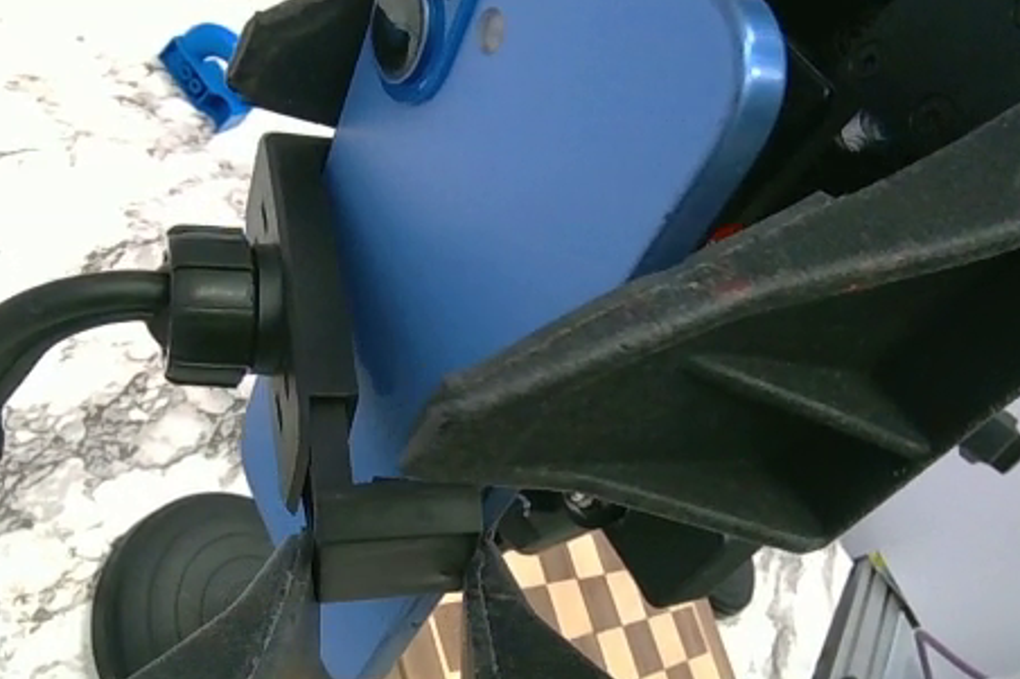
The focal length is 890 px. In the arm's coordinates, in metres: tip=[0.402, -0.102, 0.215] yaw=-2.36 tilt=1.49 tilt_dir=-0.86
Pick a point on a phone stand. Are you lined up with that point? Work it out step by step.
Phone stand: at (215, 303)
Spot straight below the gripper: (394, 562)
Error right in the picture ≈ -0.038 m
Error up in the picture ≈ 0.038 m
Picture right, in the arm's axes = (cos(yaw), sin(yaw)) = (cos(-2.36), sin(-2.36)) = (-0.710, -0.704)
Picture up, in the arm's axes = (-sin(yaw), cos(yaw)) = (0.704, -0.710)
Move = error right · picture right + error up · picture up = -0.038 · (-0.710, -0.704) + 0.038 · (0.704, -0.710) = (0.054, 0.000) m
New position = tip + move = (0.402, -0.102) + (0.054, 0.000) = (0.456, -0.102) m
Distance to move = √(0.054² + 0.000²) = 0.054 m
Lined up (within 0.02 m)? 0.054 ≥ 0.02, so no
